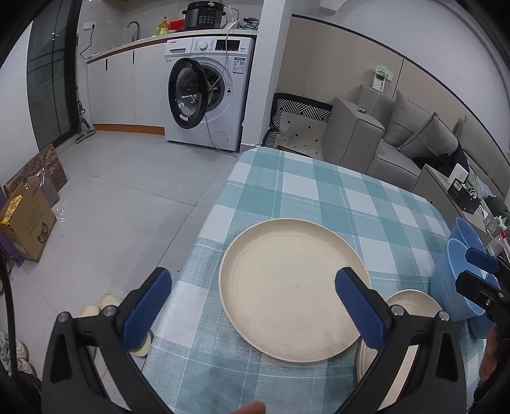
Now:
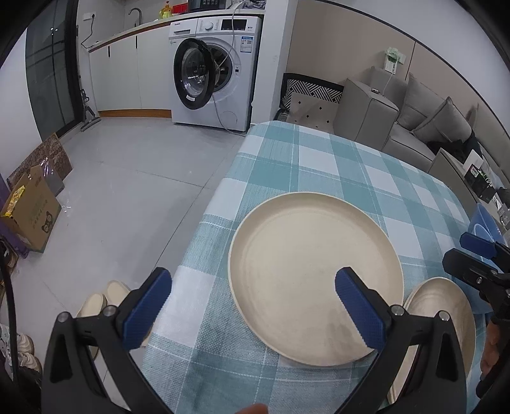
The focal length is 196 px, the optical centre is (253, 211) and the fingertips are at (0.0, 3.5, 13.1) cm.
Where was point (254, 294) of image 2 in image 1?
[241, 305]
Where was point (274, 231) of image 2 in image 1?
[258, 253]
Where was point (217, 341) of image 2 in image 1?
[210, 342]
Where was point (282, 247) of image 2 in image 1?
[265, 265]
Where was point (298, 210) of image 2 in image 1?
[279, 234]
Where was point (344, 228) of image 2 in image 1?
[319, 249]
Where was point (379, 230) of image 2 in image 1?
[351, 250]
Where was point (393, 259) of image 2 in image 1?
[364, 275]
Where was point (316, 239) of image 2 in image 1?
[294, 259]
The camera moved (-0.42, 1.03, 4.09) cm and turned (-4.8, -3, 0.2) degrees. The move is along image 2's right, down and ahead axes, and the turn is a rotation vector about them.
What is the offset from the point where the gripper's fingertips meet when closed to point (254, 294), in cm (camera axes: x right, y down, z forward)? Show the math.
Match in image 1: (241, 305)
Lens distortion: too large to triangulate
Depth ≈ 16.9 cm
Right of the camera ≈ 0.0 cm
Down from the camera ≈ 7.7 cm
Offset = (right, down, depth) - fingertips = (0.0, 7.7, 16.9) - (0.0, 3.5, 13.1) = (0.0, 4.2, 3.8) cm
Between the fingers? no
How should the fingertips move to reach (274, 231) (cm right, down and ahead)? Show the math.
Match in image 1: (258, 253)
Lens distortion: small
Without the rotation = (258, 253) rotated by (4.8, 3, -0.2) degrees = (268, 236)
Parallax in x = 268 - 274 = -6 px, too small to triangulate
Depth ≈ 21.7 cm
Right of the camera = (x - centre x) · depth / focal length = (274 - 253) · 21.7 / 196 = 2.3 cm
Down from the camera = (y - centre y) · depth / focal length = (231 - 211) · 21.7 / 196 = 2.2 cm
Offset = (right, down, depth) - fingertips = (2.3, 2.2, 21.7) - (0.0, 3.5, 13.1) = (2.3, -1.3, 8.6) cm
Between the fingers? no
